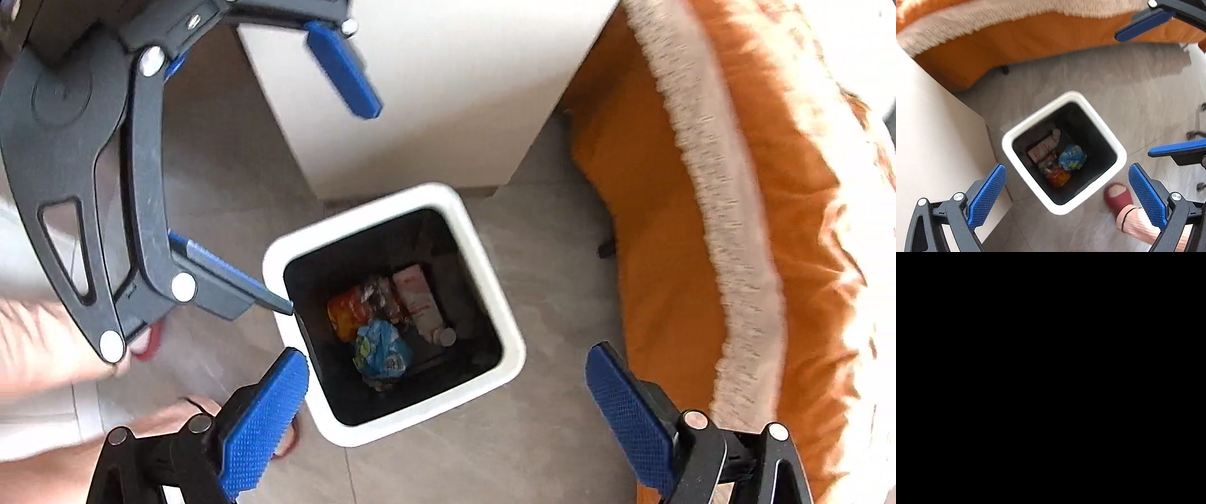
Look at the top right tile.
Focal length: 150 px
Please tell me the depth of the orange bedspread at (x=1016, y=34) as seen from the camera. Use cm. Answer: Roughly 38.4cm from the viewpoint.
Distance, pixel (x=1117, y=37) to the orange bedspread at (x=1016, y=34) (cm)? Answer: 37.5cm or so.
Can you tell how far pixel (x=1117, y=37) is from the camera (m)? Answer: Pixel (x=1117, y=37) sits about 0.108m away.
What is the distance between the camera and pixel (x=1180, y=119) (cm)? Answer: About 63.0cm from the camera.
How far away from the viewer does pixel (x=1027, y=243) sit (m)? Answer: The depth is 0.496m.
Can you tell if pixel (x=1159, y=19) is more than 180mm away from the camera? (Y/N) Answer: N
